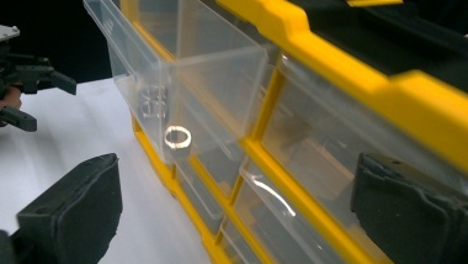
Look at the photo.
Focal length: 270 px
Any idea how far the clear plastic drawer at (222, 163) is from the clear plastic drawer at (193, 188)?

67 mm

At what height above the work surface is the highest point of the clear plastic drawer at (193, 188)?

103 mm

